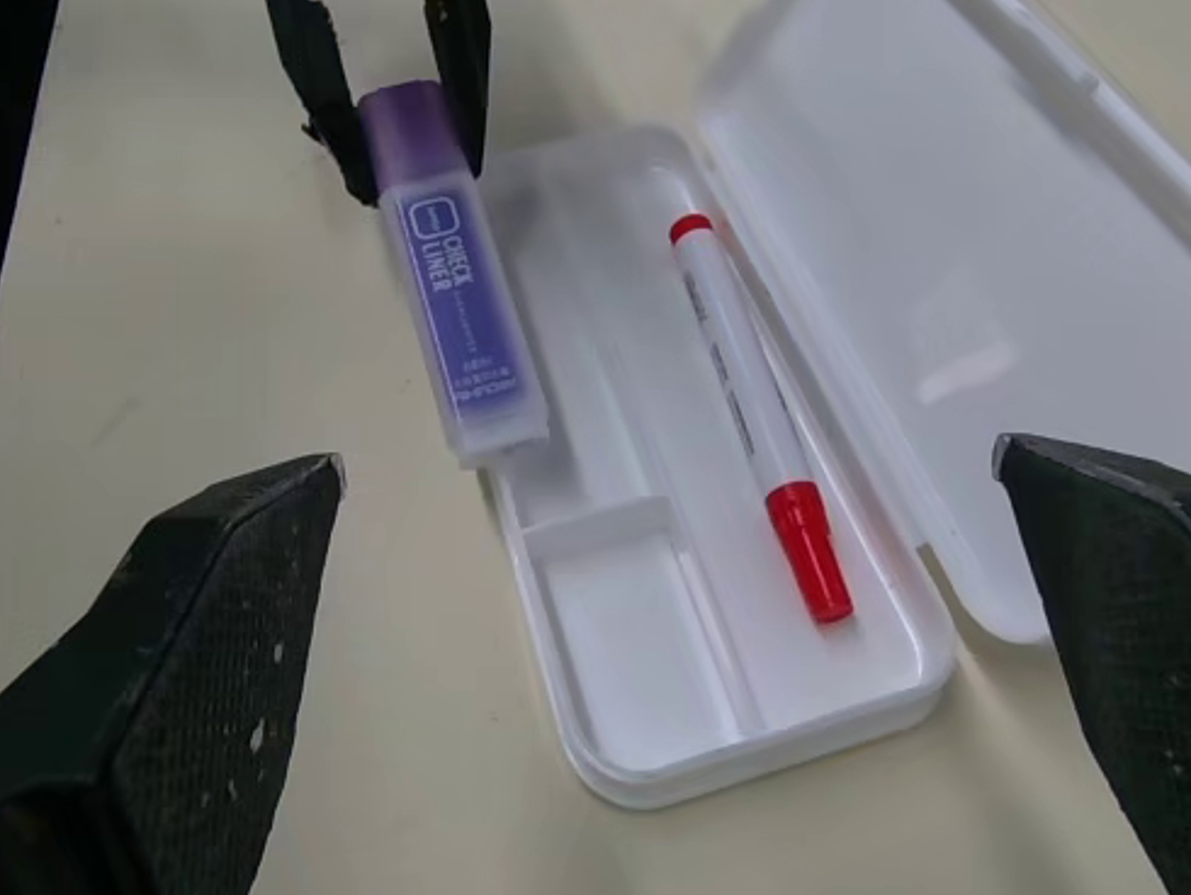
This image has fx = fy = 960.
1. In a copy of this image mirrored left-to-right, is the purple marker near (x=429, y=198) to the left or right of the red marker near (x=764, y=421)?
A) left B) right
B)
2. Would sliding the red marker near (x=764, y=421) a little leftward in the image bring it nearer to the purple marker near (x=429, y=198)?
A) no B) yes
B)
